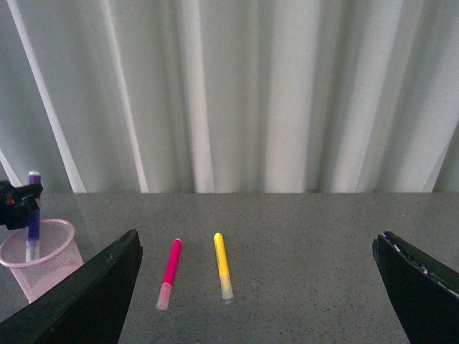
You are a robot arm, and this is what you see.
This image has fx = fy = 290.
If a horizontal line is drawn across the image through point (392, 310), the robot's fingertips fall above it.
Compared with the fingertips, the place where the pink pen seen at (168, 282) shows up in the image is lower.
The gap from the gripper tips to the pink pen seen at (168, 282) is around 367 mm.
